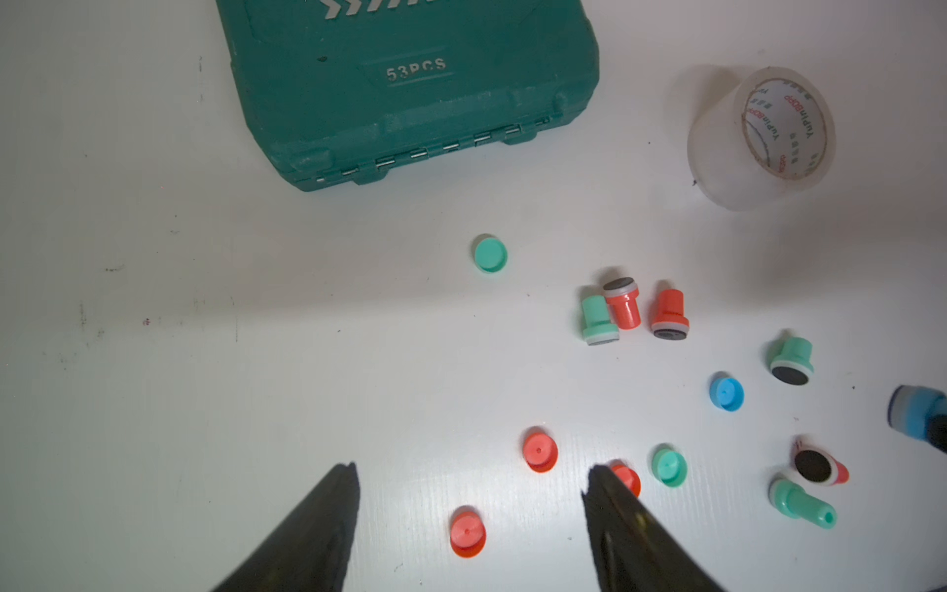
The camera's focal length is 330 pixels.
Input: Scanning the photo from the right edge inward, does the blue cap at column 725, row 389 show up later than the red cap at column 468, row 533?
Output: no
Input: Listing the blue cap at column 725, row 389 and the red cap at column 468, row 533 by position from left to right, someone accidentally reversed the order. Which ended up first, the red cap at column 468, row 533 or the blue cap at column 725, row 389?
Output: the blue cap
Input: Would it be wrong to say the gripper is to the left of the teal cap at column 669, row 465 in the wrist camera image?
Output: no
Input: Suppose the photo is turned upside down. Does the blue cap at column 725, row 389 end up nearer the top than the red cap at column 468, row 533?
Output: no
